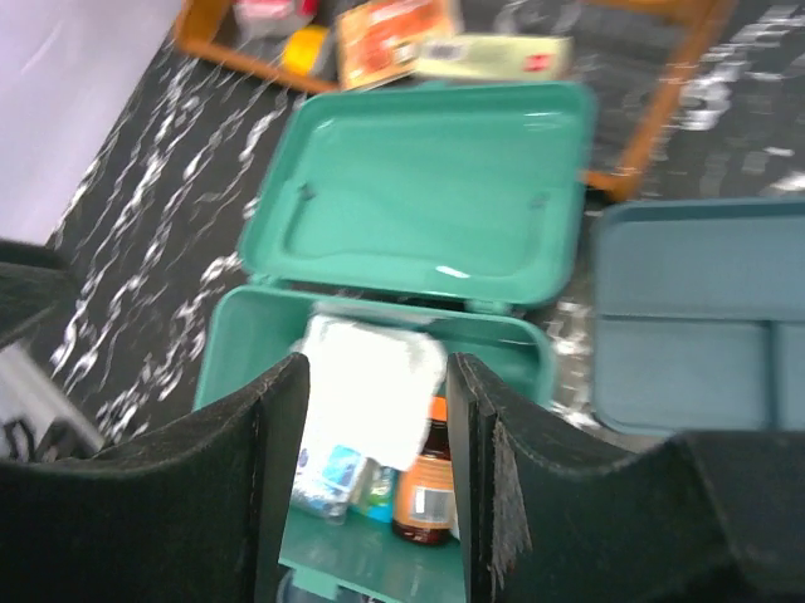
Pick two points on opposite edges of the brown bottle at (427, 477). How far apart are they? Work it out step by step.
Physical size ≈ 9.8 cm
Edges: (419, 543), (439, 397)
Size in the image = √((439 − 419)² + (543 − 397)²) = 147 px
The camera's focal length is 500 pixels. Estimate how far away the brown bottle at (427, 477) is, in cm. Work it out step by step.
Distance from the camera = focal length × physical size ÷ size in the image = 500 × 9.8 ÷ 147 = 33.3 cm
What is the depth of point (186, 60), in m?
0.560
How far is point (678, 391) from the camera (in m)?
0.331
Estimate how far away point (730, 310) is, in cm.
32.8
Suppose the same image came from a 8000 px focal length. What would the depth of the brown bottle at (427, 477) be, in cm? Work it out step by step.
Distance from the camera = focal length × physical size ÷ size in the image = 8000 × 9.8 ÷ 147 = 533.3 cm
